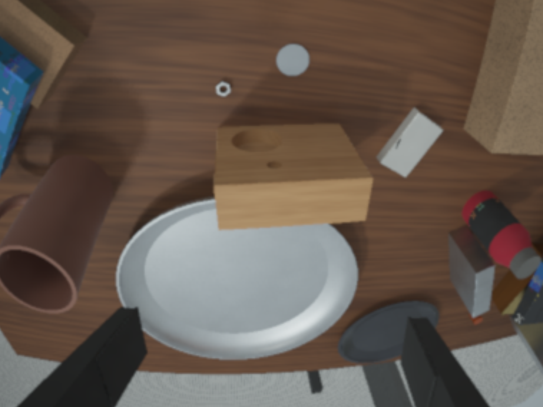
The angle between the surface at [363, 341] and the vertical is 89°.
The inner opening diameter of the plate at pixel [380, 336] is 141 mm.
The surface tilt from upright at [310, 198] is 90°.
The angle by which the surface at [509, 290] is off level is 89°.
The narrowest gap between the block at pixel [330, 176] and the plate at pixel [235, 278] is 14 mm.
